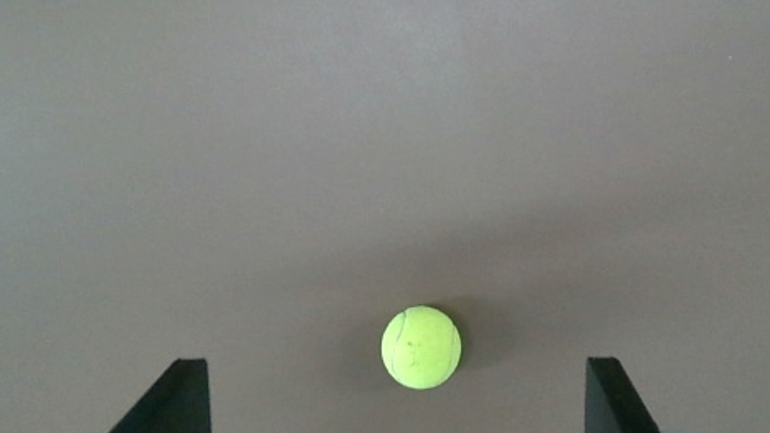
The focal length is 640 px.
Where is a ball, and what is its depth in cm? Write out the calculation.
Location: (420, 346)
Edges: (421, 306), (421, 389)
Apparent span = 389 - 306 = 83 px
Real span ≈ 6.4 cm
Depth = focal length * real span / apparent span = 640 * 6.4 / 83 = 49.3 cm
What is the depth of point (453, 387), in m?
0.566
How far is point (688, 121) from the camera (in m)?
0.550
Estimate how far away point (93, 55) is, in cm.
56.3
